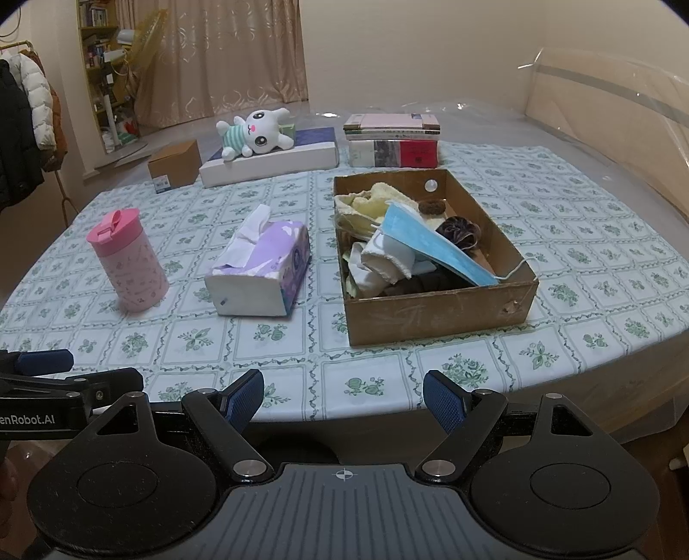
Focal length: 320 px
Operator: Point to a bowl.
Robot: I can't spot any bowl.
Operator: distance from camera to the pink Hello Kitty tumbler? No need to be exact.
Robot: 37 cm
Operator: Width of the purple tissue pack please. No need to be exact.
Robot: 11 cm
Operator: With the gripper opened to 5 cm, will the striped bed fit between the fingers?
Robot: The camera can't see the striped bed from here.
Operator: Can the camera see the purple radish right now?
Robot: No
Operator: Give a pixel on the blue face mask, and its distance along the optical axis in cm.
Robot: (426, 241), 35 cm
